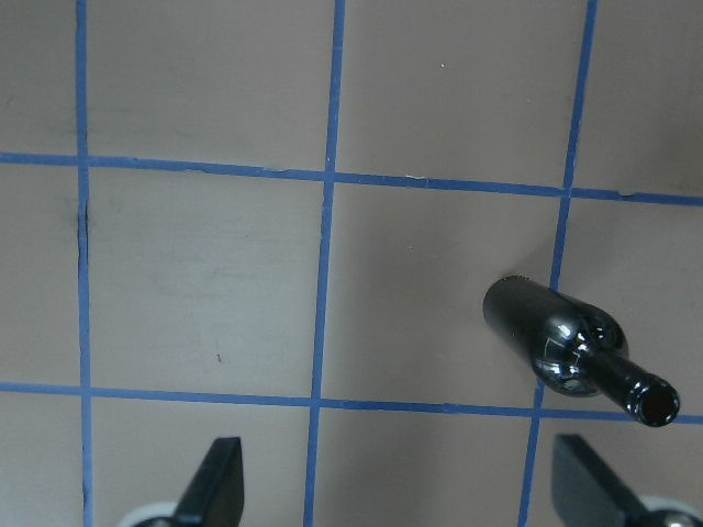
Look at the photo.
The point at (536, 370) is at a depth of 384 millimeters.
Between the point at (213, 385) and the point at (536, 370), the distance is 327 millimeters.
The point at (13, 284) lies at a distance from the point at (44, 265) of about 38 millimeters.
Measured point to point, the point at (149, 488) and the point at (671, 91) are 680 millimeters apart.
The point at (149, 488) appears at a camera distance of 551 millimeters.
